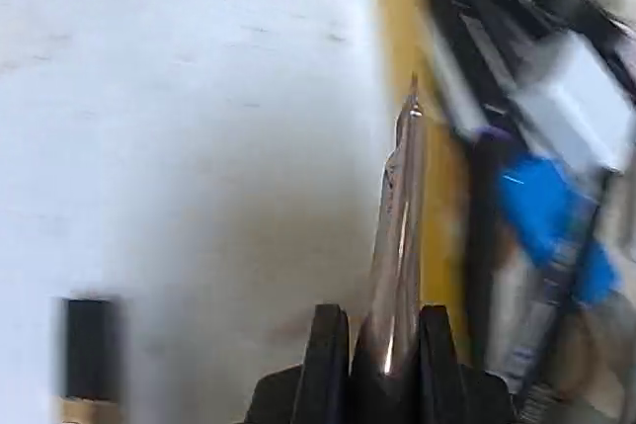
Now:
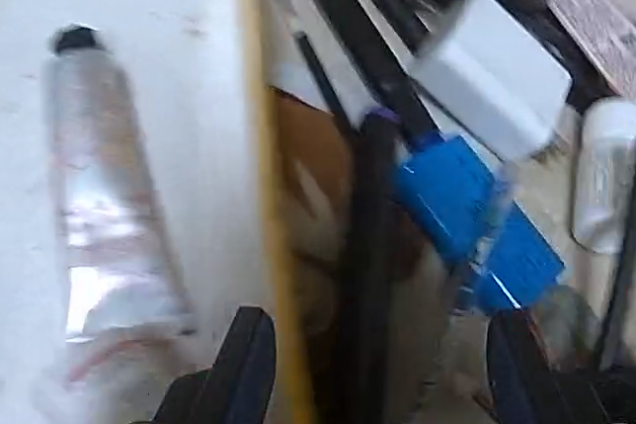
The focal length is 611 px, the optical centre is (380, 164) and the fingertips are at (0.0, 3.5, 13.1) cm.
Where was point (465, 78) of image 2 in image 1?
[565, 114]
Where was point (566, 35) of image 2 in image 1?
[628, 76]
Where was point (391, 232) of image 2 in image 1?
[492, 232]
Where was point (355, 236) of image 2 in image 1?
[472, 239]
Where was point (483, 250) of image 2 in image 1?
[564, 255]
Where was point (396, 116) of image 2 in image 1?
[503, 136]
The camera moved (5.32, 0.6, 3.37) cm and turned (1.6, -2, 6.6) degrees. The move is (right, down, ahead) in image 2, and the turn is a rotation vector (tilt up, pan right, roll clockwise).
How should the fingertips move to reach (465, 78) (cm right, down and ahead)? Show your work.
In image 1: (565, 114)
Lens distortion: small
Without the rotation = (565, 114) rotated by (-1.6, 2, -6.6) degrees = (582, 108)
Shift in x = 582 − 465 = 117 px
Pixels from centre = 582 − 380 = 202 px
Depth = (focal length × move right − pixels from centre × move ahead) / shift = (611 × 5.32 − 202 × 3.37) / 117 = (3250.52 − 680.74) / 117 = 2569.78 / 117 = 22.0 cm
Right of the camera = (x − centre x) × depth / focal length = (465 − 380) × 22.0 / 611 = 3.1 cm
Down from the camera = (y − centre y) × depth / focal length = (78 − 164) × 22.0 / 611 = -3.1 cm
From the fingertips = (right, down, depth) − fingertips = (3.1, -3.1, 22.0) − (0.0, 3.5, 13.1) = (3.1, -6.6, 8.9) cm
Between the fingers? no
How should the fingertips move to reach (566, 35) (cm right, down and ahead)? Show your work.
In image 1: (628, 76)
Lens distortion: too large to triangulate
Estimated depth ≈ 27.1 cm
Right of the camera ≈ 8.7 cm
Down from the camera ≈ -6.0 cm
From the fingertips = (right, down, depth) − fingertips = (8.7, -6.0, 27.1) − (0.0, 3.5, 13.1) = (8.7, -9.5, 14.0) cm
Between the fingers? no
